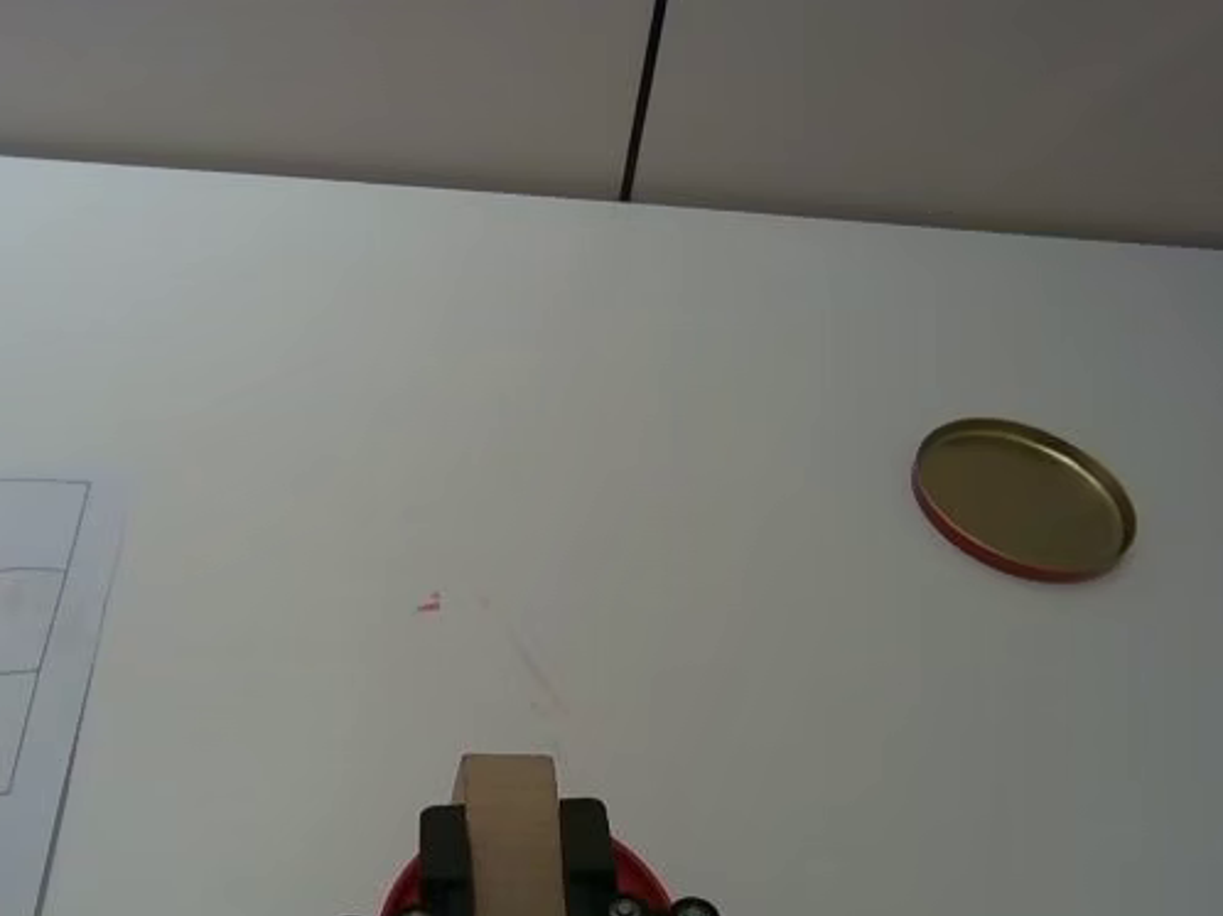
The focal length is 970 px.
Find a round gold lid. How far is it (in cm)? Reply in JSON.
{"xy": [1022, 494], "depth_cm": 31.3}
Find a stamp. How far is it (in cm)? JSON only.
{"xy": [512, 885], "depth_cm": 16.3}
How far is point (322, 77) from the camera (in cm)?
37.1
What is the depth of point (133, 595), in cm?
26.9
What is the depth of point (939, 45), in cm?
36.0
